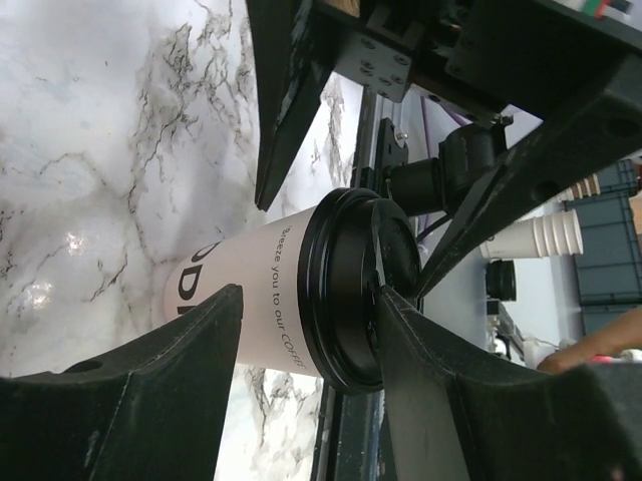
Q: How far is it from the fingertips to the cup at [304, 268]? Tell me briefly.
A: The distance from the fingertips to the cup at [304, 268] is 1.1 centimetres.
